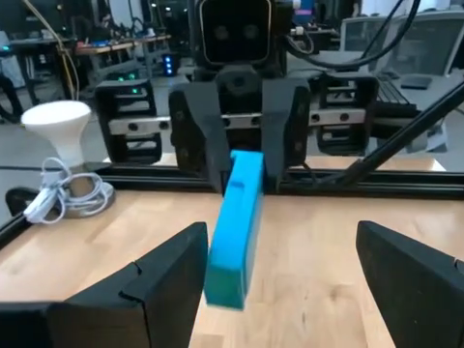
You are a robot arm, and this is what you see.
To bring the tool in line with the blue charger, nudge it left.
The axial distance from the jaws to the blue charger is 0.8 centimetres.
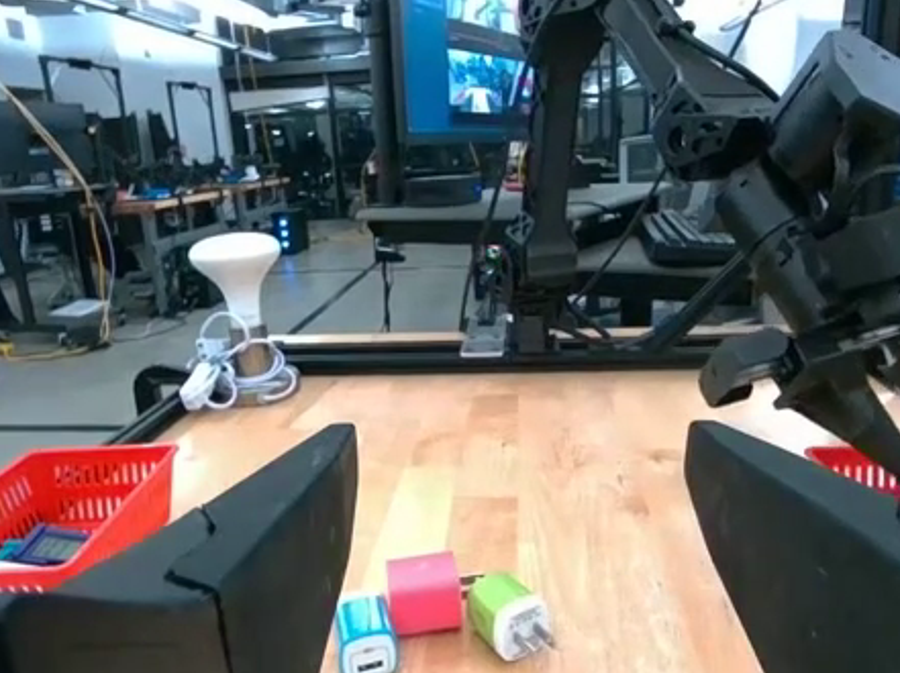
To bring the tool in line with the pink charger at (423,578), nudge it left.
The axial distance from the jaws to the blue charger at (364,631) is 17.0 centimetres.
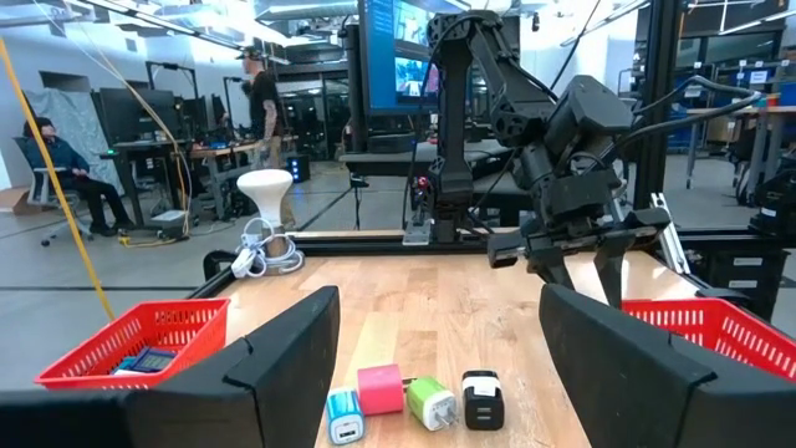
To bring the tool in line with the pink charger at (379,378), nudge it left.
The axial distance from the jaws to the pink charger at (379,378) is 20.4 centimetres.
